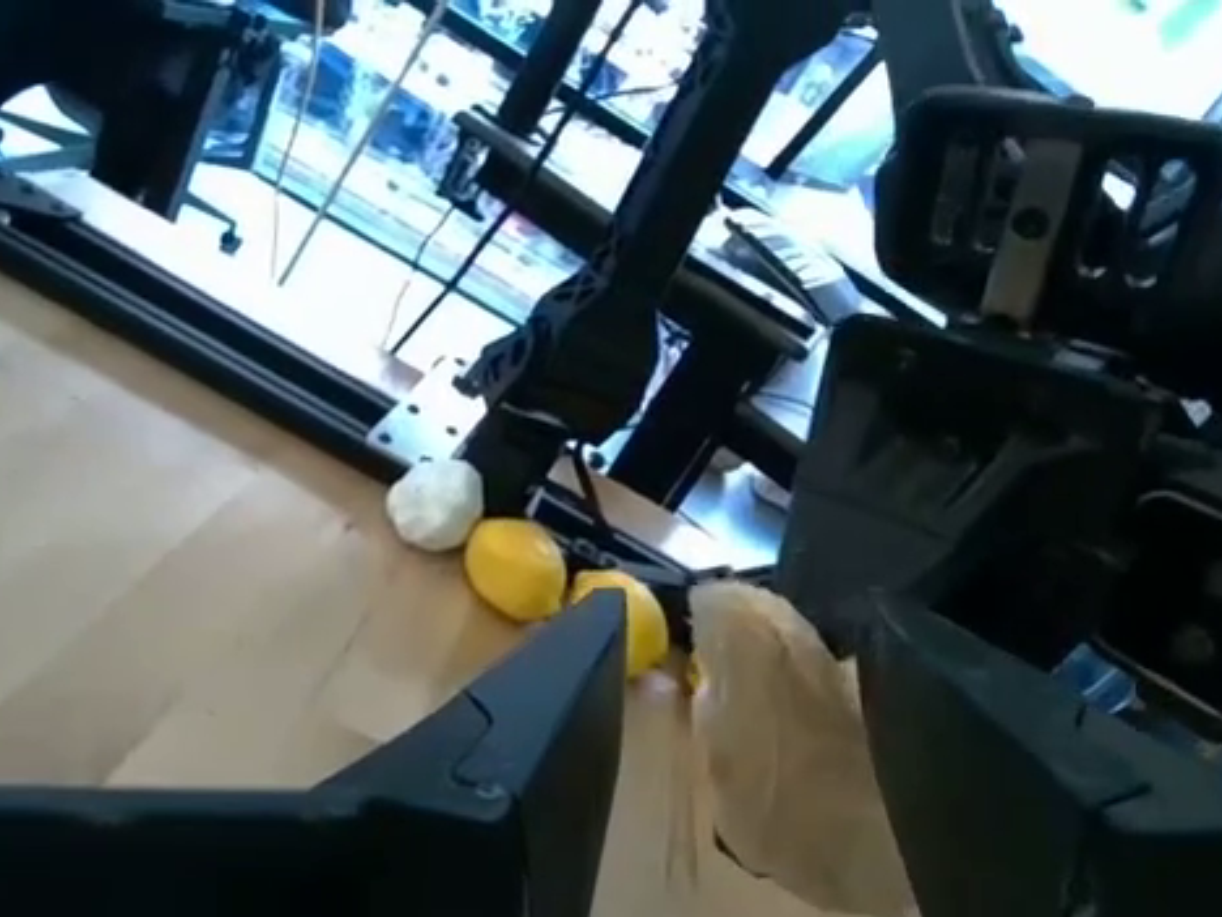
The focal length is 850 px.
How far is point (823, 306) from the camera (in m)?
0.853
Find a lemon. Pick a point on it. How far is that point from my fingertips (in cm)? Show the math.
Where the fingertips would meet: pixel (720, 626), depth ~ 11.0 cm
Lemon: pixel (515, 560), depth ~ 49.1 cm
Ahead = object depth - fingertip depth = 49.1 - 11.0 = 38.1 cm
Right of the fingertips ~ -8.3 cm
Down from the fingertips ~ 2.9 cm
Total distance = sqrt(ahead**2 + right**2 + down**2) = sqrt(38.1**2 + (-8.3)**2 + 2.9**2) = 39.1 cm
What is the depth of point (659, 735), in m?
0.491
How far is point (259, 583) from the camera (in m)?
0.416
